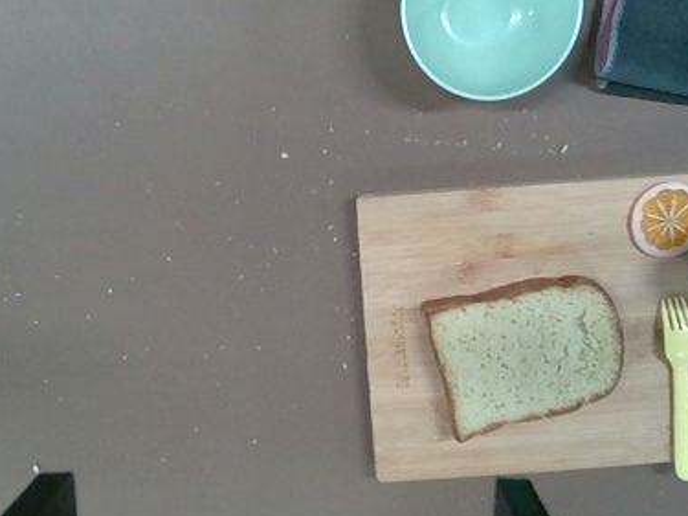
With the gripper as reference, the wooden cutting board at (437,243) sits to the right.
The gripper's remaining advance to be level with the wooden cutting board at (437,243) is 38 cm.
Ignoring sideways offset, the plain brown wholemeal bread slice at (531,347) is ahead of the fingertips along the approach axis by 37 cm.
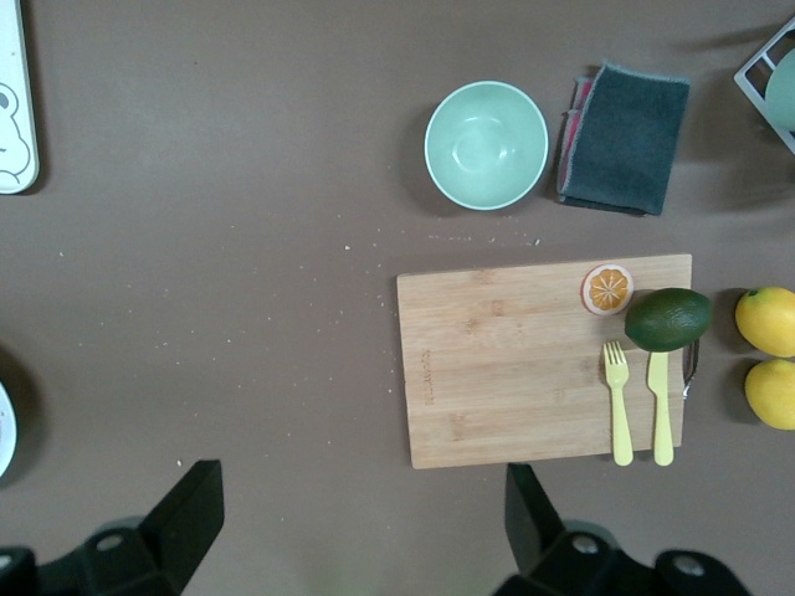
With the gripper as reference, the wooden cutting board at (506,385) sits to the right.
The gripper's remaining advance to be level with the wooden cutting board at (506,385) is 39 cm.
Ignoring sideways offset, the orange slice at (609,286) is ahead of the fingertips along the approach axis by 37 cm.
